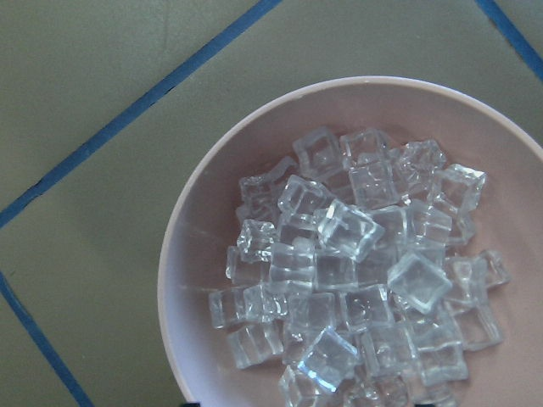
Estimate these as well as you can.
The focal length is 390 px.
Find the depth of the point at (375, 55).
Looks like 27.6 cm.
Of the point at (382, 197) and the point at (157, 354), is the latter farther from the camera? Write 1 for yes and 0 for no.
1
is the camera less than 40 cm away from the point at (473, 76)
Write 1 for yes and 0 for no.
1
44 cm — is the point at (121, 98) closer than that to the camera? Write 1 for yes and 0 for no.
1
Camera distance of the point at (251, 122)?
The point at (251, 122) sits about 18.5 cm away.
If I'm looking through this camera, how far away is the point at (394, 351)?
Approximately 21.4 cm.
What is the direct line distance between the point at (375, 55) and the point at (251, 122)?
Around 13.9 cm.
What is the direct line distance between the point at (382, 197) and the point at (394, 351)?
I'd say 8.5 cm.
